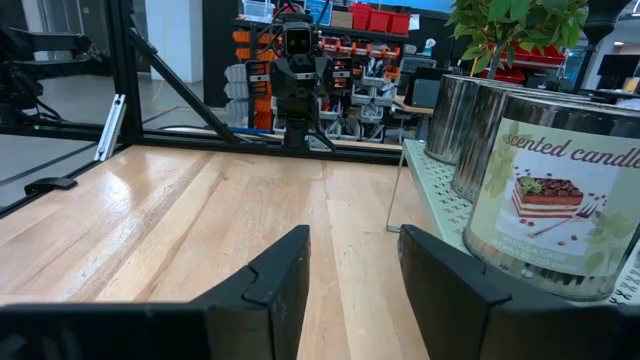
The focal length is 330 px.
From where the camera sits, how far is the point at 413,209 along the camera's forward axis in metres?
0.56

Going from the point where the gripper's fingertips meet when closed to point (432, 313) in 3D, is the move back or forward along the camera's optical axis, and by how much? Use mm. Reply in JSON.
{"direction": "back", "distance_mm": 29}

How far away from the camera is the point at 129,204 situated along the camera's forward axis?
475 millimetres

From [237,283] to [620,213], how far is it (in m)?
0.16

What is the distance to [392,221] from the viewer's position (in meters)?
0.51

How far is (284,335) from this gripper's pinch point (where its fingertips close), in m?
0.05

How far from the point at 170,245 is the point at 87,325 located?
0.40 meters

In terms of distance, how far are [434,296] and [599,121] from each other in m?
0.11

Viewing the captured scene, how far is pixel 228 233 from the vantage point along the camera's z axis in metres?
0.43

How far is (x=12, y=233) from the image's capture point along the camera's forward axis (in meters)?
0.38

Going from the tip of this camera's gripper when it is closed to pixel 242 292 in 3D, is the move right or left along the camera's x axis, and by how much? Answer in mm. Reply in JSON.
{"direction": "left", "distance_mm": 26}

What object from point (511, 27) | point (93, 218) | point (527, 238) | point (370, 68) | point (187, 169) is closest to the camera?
point (527, 238)

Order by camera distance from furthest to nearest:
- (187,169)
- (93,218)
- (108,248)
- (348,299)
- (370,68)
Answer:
(370,68), (187,169), (93,218), (108,248), (348,299)

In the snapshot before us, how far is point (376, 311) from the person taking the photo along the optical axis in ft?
1.08

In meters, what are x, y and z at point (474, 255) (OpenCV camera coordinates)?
(0.086, 0.041, 0.181)

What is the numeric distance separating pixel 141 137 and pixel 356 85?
1922mm

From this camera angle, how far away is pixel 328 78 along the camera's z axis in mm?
556

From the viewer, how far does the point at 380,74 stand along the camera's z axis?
2357 millimetres

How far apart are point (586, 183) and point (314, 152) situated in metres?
0.63

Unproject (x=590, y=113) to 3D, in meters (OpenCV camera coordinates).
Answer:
(0.106, -0.027, 0.126)

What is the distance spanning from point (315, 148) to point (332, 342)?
521mm

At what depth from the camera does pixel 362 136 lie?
2454 mm

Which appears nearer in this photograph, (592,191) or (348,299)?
(592,191)

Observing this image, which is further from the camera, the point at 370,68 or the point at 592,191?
the point at 370,68

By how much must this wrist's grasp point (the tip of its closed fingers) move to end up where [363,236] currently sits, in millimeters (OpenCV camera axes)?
(48, 58, 352)

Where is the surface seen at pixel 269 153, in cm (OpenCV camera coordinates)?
(-12.0, -6.7, 74.1)

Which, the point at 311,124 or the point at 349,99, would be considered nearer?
the point at 311,124
